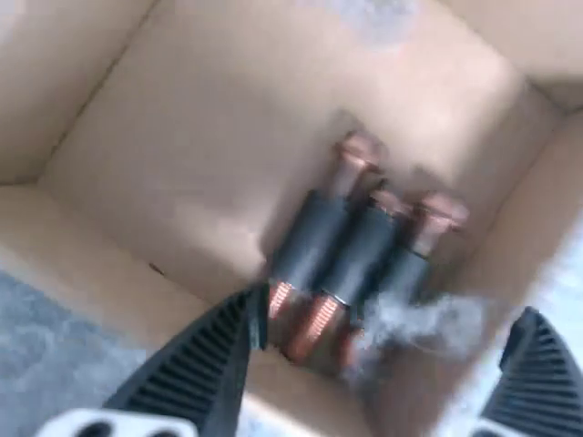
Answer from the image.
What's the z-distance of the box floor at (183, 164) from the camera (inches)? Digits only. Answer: 6.1
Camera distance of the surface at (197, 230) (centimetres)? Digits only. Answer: 15.8
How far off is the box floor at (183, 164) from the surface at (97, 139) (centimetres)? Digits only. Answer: 3.3
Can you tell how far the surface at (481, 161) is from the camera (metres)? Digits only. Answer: 0.168
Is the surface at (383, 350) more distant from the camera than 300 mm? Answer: no
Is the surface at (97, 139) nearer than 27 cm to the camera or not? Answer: yes
